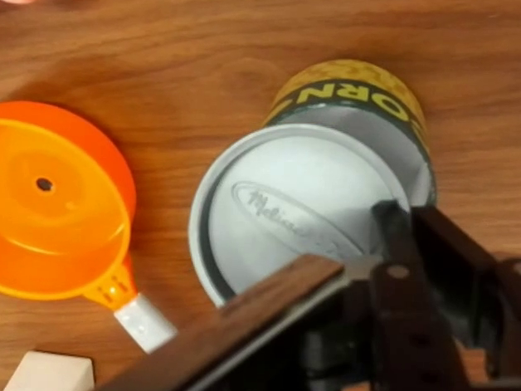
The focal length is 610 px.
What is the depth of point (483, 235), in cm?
25.5
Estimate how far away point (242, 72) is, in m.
0.24
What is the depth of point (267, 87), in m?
0.24
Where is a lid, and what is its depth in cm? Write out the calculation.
Position in the image: (294, 187)
Edges: (190, 233), (388, 167)
Size in the image = √((388 - 190)² + (233 - 167)²) = 209 px
Actual size ≈ 6.1 cm
Depth = focal length · actual size / size in the image = 610 · 6.1 / 209 = 17.8 cm
